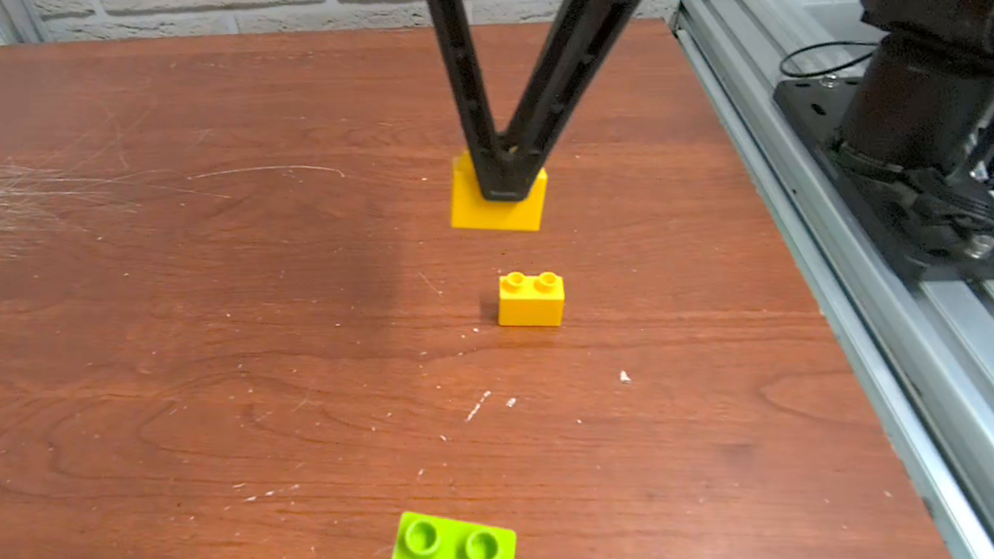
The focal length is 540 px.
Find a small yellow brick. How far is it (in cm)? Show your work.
Pixel: (532, 299)
Edge pixels: (499, 299), (564, 299)
Apparent size = 564 - 499 = 65 px
Real size ≈ 3.1 cm
Depth = focal length · real size / apparent size = 540 · 3.1 / 65 = 25.8 cm
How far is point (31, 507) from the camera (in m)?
0.234
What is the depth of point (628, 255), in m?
0.303
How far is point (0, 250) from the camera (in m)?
0.354
